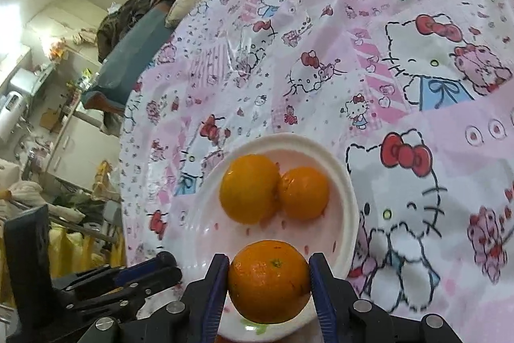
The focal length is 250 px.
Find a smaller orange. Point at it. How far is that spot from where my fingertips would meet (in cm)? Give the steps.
Where the fingertips would meet: at (271, 266), depth ≈ 12.9 cm
Smaller orange: at (304, 189), depth ≈ 19.4 cm
Ahead = object depth − fingertip depth = 19.4 − 12.9 = 6.5 cm
Right of the fingertips ≈ 2.6 cm
Down from the fingertips ≈ -4.4 cm
Straight-line distance = √(ahead² + right² + down²) = √(6.5² + 2.6² + (-4.4)²) = 8.3 cm
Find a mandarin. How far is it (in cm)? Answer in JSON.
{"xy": [269, 275], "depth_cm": 10.1}
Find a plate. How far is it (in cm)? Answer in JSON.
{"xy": [331, 234], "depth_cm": 19.4}
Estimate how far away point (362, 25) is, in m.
0.237
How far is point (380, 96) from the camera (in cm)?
19.4
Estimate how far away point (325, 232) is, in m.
0.200
